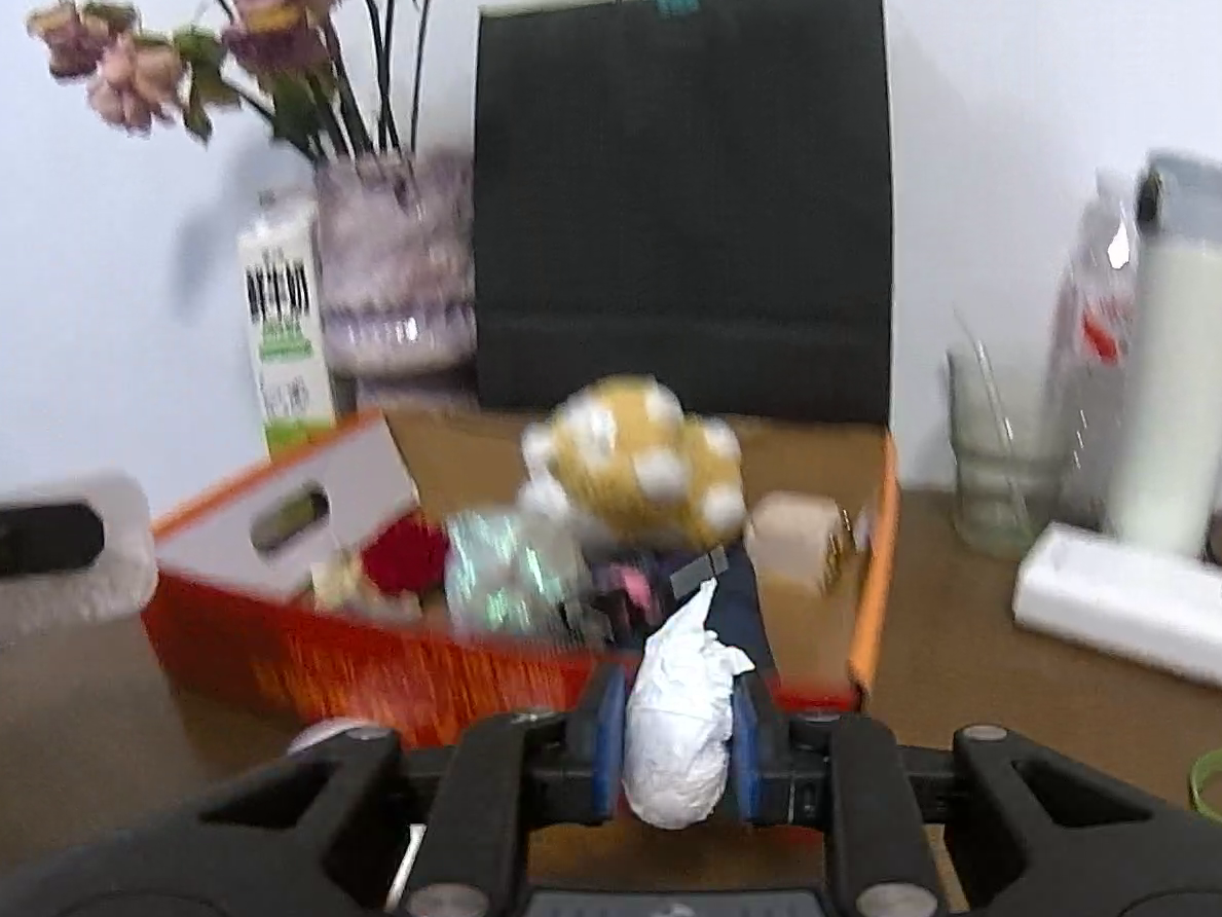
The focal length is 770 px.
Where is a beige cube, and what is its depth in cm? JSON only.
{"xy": [793, 544], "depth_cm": 38.2}
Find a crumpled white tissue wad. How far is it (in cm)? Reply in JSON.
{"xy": [679, 725], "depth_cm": 11.6}
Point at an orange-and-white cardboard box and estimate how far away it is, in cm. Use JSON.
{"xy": [345, 632], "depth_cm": 24.7}
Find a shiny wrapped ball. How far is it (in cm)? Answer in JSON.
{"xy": [498, 569], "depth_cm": 29.8}
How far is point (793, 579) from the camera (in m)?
0.388
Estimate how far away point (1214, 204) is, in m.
0.283
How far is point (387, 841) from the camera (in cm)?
7.9
